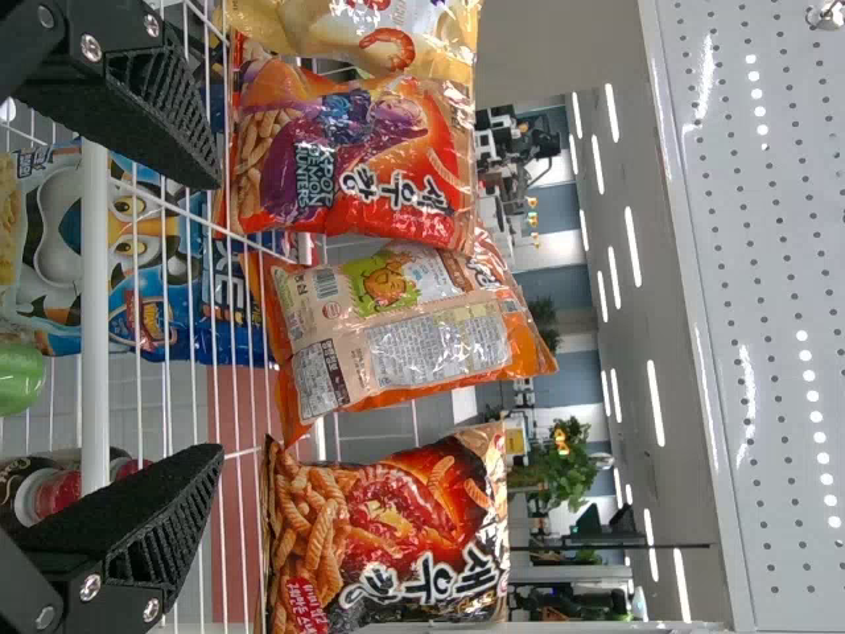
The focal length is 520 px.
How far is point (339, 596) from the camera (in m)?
0.371
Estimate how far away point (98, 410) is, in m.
0.252
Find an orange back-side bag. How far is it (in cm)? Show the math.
Location: (405, 322)
Opposite edges: (272, 348), (514, 282)
Apparent size = √((514 − 272)² + (348 − 282)²) = 251 px
True size ≈ 21.3 cm
Distance from the camera = focal length × true size / apparent size = 520 × 21.3 / 251 = 44.1 cm
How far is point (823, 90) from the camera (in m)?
0.410
